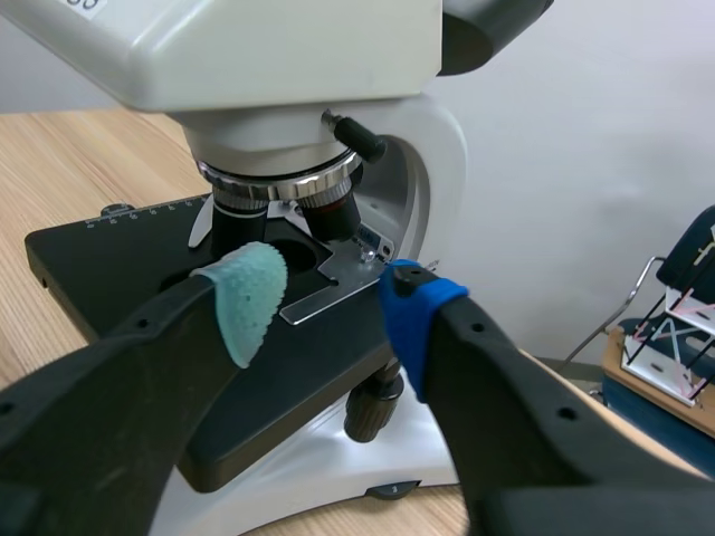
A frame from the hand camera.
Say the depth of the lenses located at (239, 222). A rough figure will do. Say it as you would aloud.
Nineteen centimetres
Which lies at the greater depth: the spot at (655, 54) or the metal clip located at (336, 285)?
The spot at (655, 54)
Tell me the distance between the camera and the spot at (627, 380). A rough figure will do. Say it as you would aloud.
Ninety-seven centimetres
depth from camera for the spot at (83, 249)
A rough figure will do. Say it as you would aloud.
Nineteen centimetres
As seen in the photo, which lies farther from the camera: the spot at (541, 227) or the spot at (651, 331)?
The spot at (541, 227)
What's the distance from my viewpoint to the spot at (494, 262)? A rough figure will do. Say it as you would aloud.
One hundred thirty-five centimetres
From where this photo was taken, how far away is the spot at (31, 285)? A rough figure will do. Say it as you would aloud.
Forty centimetres
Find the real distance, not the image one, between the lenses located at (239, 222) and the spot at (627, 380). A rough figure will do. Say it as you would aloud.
One hundred five centimetres
